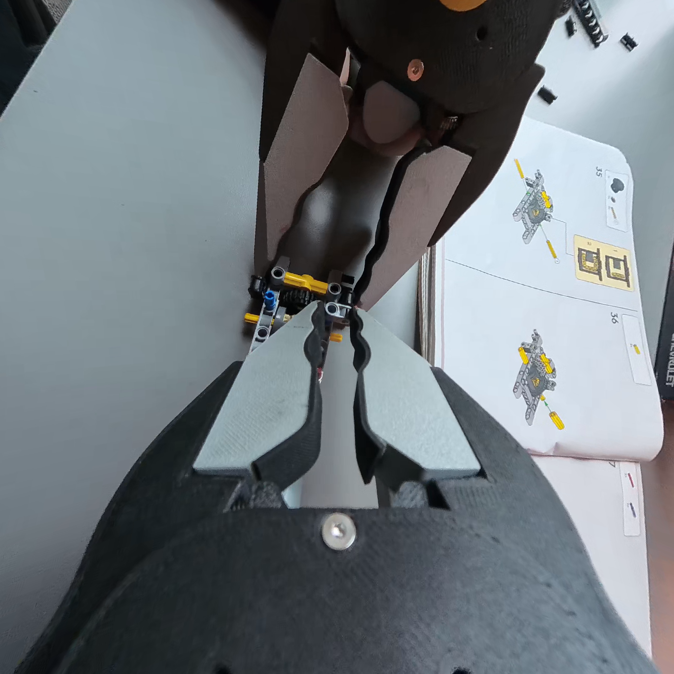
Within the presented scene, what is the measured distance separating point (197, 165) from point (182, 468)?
177 millimetres

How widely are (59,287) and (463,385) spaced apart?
0.757 ft

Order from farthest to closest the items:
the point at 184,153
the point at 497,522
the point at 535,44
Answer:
the point at 184,153 → the point at 535,44 → the point at 497,522

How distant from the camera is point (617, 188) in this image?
0.250 metres

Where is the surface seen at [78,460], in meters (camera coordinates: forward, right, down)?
(0.139, -0.127, 0.060)

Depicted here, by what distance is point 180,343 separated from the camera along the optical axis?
0.512 ft

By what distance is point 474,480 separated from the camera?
0.062m

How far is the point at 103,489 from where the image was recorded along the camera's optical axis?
139mm

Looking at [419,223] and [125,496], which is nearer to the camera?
[125,496]

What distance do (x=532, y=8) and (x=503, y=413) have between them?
186 millimetres

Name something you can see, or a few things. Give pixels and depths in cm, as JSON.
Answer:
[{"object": "blue pin", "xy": [269, 296], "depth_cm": 14.7}, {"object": "open instruction booklet", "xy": [547, 310], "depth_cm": 21.1}]

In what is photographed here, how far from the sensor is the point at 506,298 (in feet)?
0.664

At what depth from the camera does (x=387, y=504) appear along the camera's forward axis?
163 mm

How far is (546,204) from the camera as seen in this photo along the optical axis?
227mm

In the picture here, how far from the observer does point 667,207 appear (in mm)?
264

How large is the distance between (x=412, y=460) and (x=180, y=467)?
53 millimetres

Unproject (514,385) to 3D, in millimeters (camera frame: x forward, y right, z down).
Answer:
(190, 119, 33)

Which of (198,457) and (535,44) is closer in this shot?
(198,457)
